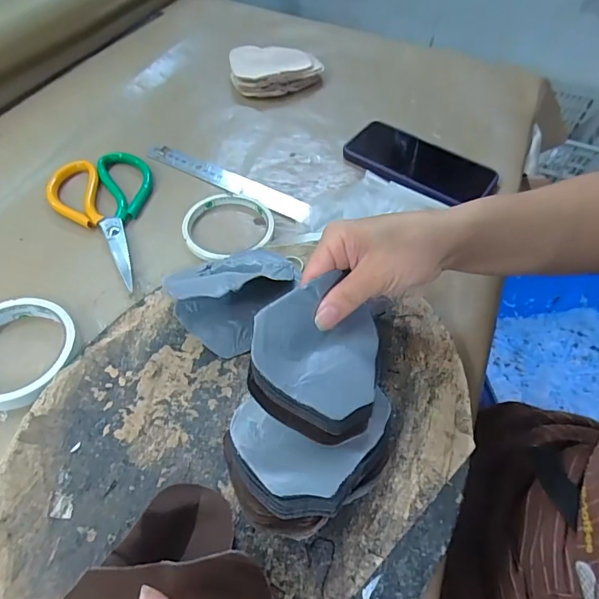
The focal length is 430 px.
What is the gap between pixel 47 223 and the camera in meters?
0.421

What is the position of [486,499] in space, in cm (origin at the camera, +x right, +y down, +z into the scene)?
(16.7, 17.8, 37.7)

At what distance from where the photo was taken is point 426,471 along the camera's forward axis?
0.290 meters

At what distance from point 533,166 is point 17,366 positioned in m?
0.587

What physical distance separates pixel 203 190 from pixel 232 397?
0.788ft

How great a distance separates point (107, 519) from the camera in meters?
0.271

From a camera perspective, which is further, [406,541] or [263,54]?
[263,54]

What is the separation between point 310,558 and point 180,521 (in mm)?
82

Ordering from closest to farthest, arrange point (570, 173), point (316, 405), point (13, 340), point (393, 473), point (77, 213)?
1. point (316, 405)
2. point (393, 473)
3. point (13, 340)
4. point (77, 213)
5. point (570, 173)

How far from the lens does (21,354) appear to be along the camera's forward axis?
13.75 inches

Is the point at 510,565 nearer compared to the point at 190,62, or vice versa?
the point at 510,565

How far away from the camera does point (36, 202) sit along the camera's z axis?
17.04 inches

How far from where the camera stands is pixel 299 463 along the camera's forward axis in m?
0.267

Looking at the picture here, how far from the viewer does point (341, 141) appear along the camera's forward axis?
521 millimetres

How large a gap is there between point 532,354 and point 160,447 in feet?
3.556

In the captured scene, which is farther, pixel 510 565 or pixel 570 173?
pixel 570 173

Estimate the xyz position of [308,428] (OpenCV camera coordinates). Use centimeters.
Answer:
(0.6, 7.9, 26.3)

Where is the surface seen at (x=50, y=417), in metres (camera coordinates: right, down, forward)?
(-0.173, 0.082, 0.306)

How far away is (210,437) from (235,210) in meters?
0.235

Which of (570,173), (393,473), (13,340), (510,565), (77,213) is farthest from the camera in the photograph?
(570,173)

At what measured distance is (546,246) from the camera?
0.326m

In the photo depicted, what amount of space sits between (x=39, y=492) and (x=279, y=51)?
54.5 centimetres

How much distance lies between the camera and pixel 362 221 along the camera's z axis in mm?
307
